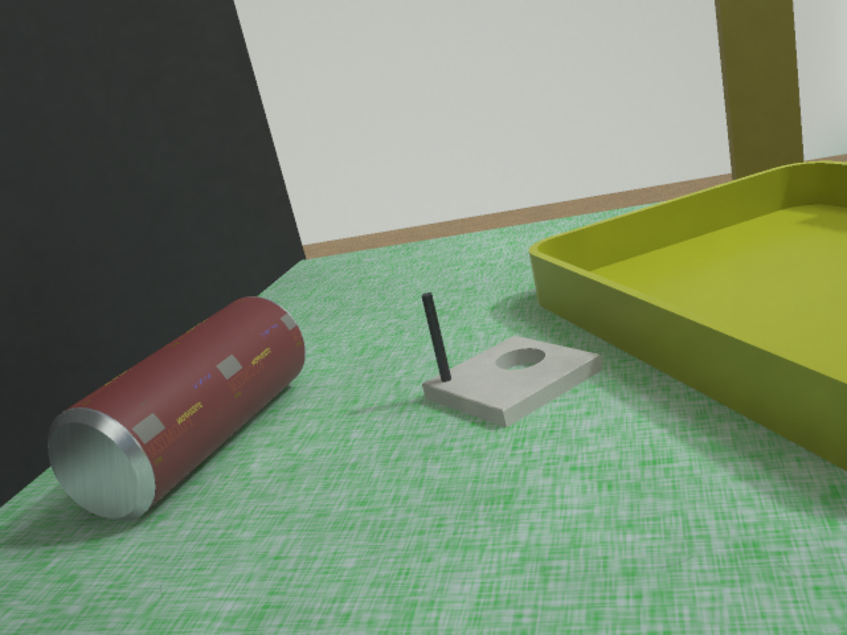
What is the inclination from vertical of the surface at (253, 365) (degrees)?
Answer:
13°
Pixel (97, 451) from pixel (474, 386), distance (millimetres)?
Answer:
161 millimeters
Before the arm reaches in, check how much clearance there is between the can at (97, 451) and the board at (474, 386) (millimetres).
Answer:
75 millimeters
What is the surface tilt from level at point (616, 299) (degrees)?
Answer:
90°
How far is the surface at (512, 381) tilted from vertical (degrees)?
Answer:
90°
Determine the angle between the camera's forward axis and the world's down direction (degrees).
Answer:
72°
